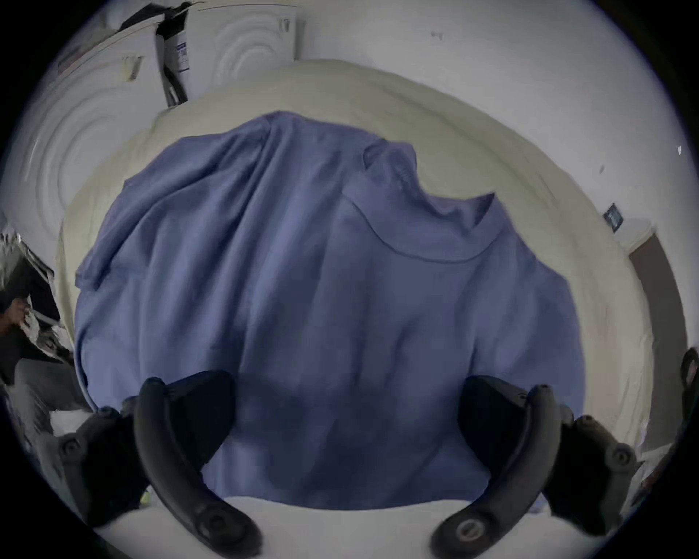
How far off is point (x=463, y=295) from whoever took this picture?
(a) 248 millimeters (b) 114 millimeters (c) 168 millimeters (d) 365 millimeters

b

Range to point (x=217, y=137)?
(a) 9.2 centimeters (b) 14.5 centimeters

b

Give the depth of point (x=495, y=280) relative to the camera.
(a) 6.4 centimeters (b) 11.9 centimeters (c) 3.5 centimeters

b

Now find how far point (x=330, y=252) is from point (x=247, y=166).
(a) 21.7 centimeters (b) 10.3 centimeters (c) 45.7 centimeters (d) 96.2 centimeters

b

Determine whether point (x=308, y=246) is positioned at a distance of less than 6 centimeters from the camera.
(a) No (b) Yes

a

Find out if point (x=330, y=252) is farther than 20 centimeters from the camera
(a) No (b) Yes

a

